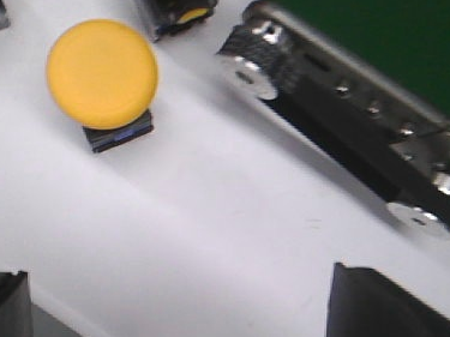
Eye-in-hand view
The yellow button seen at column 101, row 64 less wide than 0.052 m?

Yes

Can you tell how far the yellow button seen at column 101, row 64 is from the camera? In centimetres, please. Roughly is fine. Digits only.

20

